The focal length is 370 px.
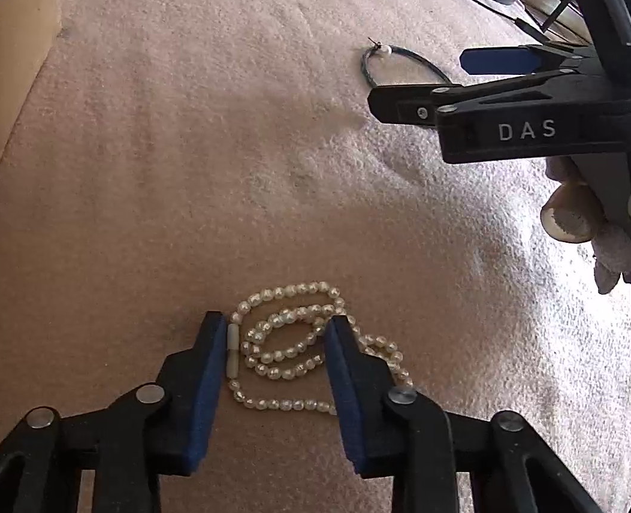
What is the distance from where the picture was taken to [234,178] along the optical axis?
0.455 feet

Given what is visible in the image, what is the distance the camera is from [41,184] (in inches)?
4.34

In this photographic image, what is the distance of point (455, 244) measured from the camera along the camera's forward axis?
164 mm

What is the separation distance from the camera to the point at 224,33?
0.554ft

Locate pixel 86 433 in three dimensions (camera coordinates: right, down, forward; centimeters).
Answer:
(-4.8, 4.0, 6.2)

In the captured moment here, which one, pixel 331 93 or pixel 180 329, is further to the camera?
pixel 331 93

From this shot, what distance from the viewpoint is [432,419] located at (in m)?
0.071

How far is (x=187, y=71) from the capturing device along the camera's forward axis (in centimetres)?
15.1

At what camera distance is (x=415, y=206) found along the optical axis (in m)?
0.164

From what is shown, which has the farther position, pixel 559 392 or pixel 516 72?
pixel 516 72

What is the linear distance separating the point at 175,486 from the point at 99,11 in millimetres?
236

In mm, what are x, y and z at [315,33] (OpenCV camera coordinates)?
(3, -132, 192)

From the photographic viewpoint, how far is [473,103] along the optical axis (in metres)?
0.111

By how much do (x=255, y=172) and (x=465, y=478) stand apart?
15.6cm

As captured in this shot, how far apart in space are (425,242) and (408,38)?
0.164 m

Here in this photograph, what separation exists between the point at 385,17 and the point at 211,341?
25.1 cm

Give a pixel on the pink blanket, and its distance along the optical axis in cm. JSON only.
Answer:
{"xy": [211, 123], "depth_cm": 14.5}

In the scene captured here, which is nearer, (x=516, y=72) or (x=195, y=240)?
(x=195, y=240)

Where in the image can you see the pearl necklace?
(302, 350)
